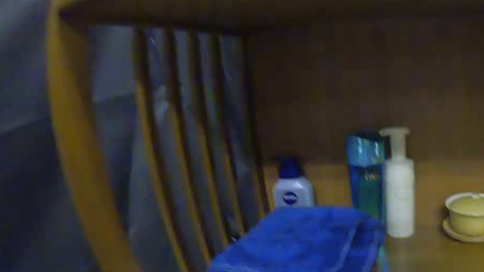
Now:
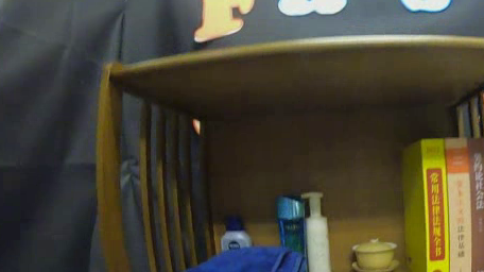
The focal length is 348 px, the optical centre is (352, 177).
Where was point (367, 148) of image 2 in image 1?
[472, 68]
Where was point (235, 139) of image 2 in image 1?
[287, 55]
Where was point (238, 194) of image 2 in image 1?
[294, 129]
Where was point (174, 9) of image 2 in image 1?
out of view
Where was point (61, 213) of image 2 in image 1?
hidden
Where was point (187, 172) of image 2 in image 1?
[219, 110]
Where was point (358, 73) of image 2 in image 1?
out of view
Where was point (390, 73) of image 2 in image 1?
out of view
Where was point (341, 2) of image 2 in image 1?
out of view
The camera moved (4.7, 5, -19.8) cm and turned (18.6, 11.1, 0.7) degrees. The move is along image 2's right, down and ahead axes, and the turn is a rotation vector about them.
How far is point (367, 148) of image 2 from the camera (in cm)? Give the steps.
Same point in image 1: (472, 68)
Lens distortion: too large to triangulate
Estimated depth ≈ 73.8 cm
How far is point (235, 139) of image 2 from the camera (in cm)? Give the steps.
Same point in image 1: (287, 55)
Lens distortion: too large to triangulate
Estimated depth ≈ 73.0 cm
